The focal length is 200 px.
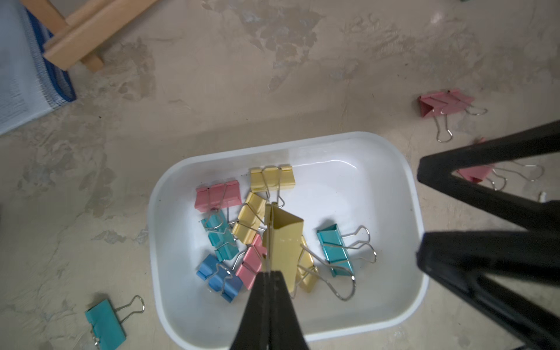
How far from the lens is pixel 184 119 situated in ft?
0.777

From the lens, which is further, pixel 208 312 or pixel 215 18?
pixel 215 18

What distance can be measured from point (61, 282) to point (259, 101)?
30.4 centimetres

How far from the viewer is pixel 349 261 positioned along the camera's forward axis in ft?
0.723

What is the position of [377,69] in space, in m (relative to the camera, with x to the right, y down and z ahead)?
(0.132, -0.117, 0.244)

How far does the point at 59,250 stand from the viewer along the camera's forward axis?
228mm

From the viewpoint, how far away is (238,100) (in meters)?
0.239

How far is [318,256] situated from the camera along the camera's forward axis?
0.230 m

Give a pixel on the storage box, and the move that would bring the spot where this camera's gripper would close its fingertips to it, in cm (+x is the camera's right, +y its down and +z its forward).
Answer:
[348,193], offset (9.1, -2.4, 13.9)

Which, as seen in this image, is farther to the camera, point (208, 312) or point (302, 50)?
point (302, 50)

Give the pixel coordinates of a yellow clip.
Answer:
(284,242)

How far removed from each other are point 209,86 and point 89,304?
0.910 ft

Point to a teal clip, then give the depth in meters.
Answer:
(106, 322), 0.216 meters

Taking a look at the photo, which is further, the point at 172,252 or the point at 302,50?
the point at 302,50

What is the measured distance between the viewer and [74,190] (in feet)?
0.759

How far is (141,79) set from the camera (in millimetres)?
239

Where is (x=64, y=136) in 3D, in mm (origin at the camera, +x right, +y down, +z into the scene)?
(-248, -38, 234)

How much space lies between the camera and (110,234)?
0.754 feet

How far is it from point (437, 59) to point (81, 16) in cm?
39.2

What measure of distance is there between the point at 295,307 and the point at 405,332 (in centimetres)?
14.3
